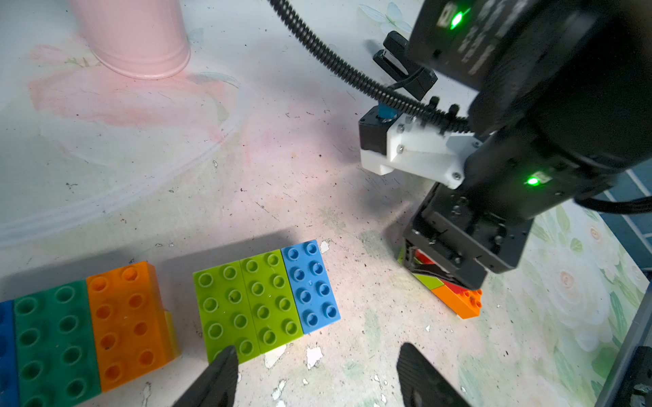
- If this photo were rotated 180 degrees, would the pink cup end up left of centre?
= no
- Would shoving the orange brick at [134, 346] leftward bring it closer to the middle of the picture?
= no
- Does nudging the orange brick at [134, 346] toward the left edge of the picture mean closing in on the blue brick at [318, 310] sideways?
= no
- Suppose the image is a map with north at the bottom. Is the green brick at [225, 314] north of the pink cup?
= yes
- Suppose the pink cup gets carried past the blue brick at [318, 310] to its far side. Would it go left or right across the image?
= right
- Annotating this image, I draw a line starting at the gripper and ending at the green brick at [225, 314]. Does it head right or left?
= left
